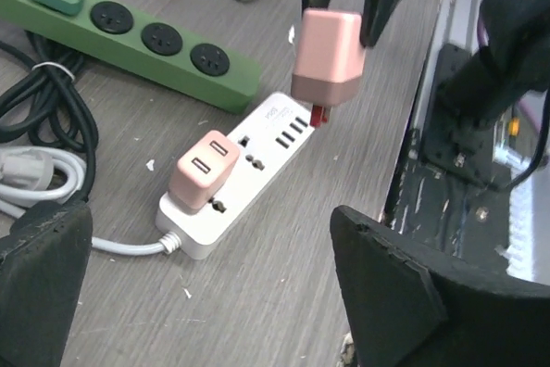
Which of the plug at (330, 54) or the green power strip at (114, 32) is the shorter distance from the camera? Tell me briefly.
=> The plug is closer.
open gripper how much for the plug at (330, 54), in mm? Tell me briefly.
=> Best guess: 35mm.
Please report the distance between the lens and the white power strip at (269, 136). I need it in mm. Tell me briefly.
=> Estimated at 324mm.
